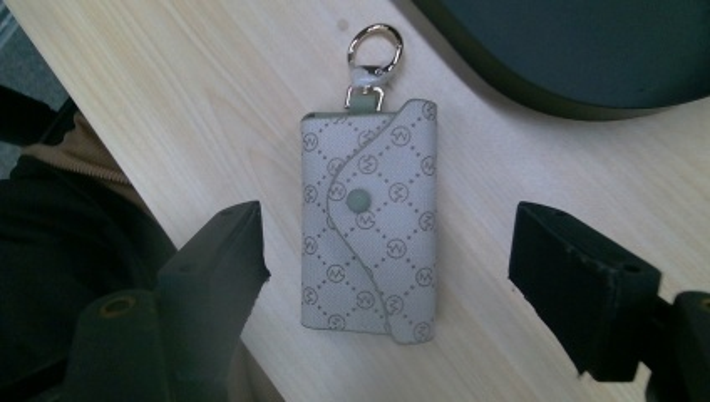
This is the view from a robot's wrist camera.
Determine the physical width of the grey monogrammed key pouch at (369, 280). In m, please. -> 0.061 m.
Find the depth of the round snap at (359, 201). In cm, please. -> 15.8 cm.
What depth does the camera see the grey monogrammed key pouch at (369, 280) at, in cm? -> 16.5 cm.
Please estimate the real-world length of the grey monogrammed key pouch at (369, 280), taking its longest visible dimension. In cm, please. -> 10.0 cm.
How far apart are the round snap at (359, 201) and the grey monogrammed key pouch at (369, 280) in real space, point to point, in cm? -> 3.7 cm.
